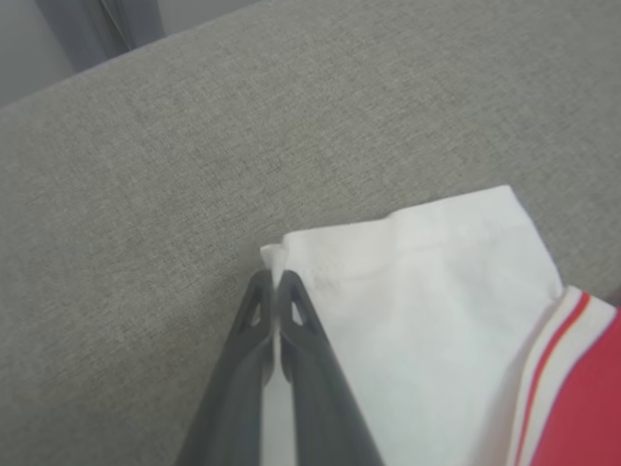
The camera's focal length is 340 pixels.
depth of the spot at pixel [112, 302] around 10.2cm
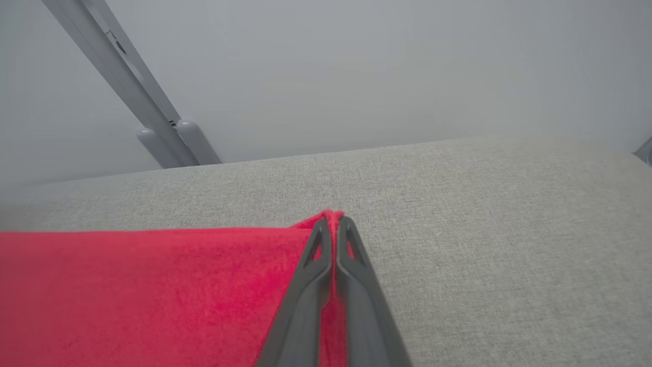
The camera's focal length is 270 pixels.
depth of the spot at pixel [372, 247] around 16.4cm
